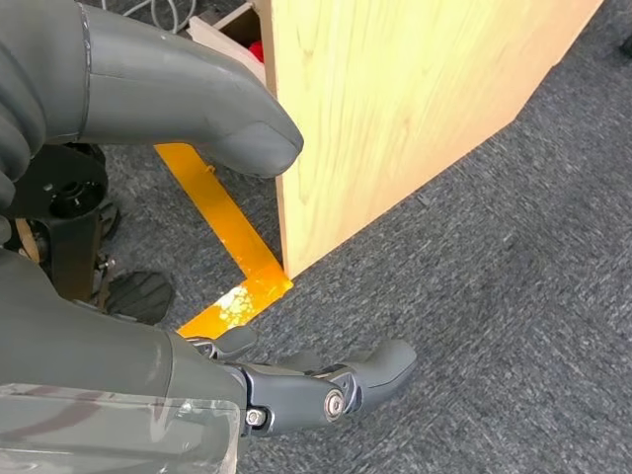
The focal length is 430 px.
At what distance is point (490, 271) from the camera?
2.560ft

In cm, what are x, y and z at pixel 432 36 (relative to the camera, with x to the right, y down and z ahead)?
(11.0, -19.1, 40.8)

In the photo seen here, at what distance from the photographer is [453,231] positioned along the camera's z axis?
2.649ft

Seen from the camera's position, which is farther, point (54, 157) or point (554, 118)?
point (554, 118)

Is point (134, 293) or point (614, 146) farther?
point (614, 146)

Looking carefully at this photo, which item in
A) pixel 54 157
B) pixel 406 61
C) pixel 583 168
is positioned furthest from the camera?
pixel 583 168

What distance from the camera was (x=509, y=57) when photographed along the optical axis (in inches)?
23.32

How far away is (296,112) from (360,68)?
0.229ft

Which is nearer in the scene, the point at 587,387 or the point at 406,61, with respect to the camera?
the point at 406,61

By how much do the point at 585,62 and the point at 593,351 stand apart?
67.2 centimetres

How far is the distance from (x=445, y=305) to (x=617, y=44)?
0.806 metres

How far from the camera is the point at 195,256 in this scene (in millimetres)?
759

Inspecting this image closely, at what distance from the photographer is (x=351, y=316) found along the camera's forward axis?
0.732 metres

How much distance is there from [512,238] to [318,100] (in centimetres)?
58.7

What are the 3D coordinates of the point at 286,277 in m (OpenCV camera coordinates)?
(-0.052, 0.073, 0.753)

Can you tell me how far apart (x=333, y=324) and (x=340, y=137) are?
37.4 cm

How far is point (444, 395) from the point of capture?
27.14 inches

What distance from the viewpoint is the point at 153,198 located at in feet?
2.629

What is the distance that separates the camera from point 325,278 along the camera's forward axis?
75.6cm

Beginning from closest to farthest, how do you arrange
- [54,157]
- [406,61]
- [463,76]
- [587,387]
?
[54,157], [406,61], [463,76], [587,387]

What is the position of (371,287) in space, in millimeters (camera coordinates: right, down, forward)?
(97, 90, 755)

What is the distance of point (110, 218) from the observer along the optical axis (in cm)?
76.4

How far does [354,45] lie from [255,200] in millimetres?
501
